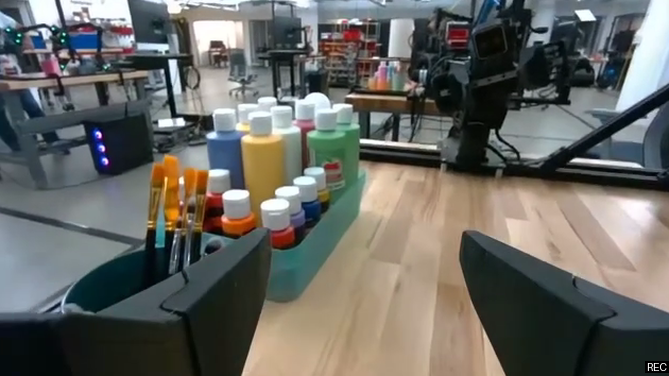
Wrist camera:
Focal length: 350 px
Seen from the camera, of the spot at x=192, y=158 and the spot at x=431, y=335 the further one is the spot at x=192, y=158.
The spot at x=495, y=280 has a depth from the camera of 3.4 inches.
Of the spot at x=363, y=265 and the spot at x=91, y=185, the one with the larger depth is the spot at x=91, y=185.
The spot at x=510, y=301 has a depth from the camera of 3.2 inches.
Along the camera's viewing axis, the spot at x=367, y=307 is 12.2 inches out.
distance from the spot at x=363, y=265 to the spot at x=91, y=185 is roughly 115.6 inches
